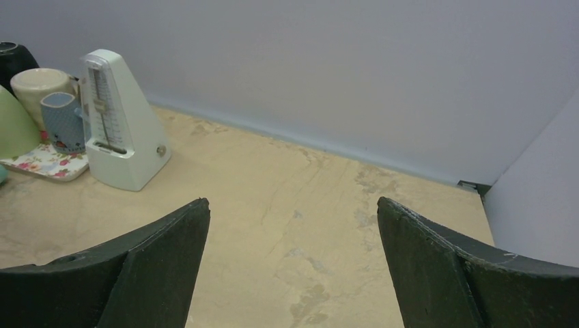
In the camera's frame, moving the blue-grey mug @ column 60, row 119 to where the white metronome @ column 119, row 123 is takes 0.124 m right, 0.014 m down and 0.047 m back.
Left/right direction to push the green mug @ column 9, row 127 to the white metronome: right.
